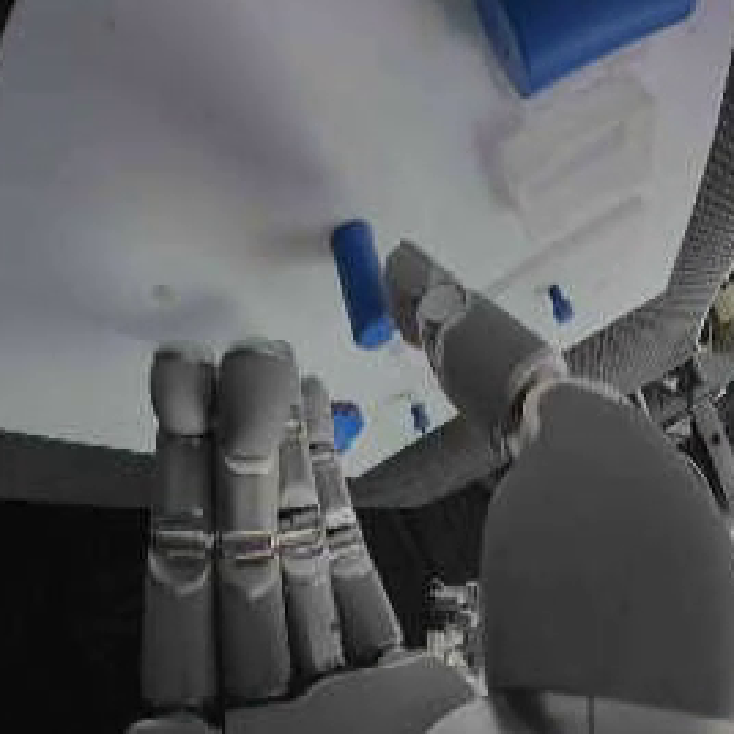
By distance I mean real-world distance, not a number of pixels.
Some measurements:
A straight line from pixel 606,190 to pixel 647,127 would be 37 millimetres long.
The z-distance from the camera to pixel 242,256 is 146 millimetres.
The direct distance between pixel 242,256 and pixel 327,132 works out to 53 millimetres.
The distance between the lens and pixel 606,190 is 166 millimetres.
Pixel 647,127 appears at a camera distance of 135 millimetres.
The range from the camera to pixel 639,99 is 123 millimetres.
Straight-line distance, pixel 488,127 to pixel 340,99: 58 millimetres.
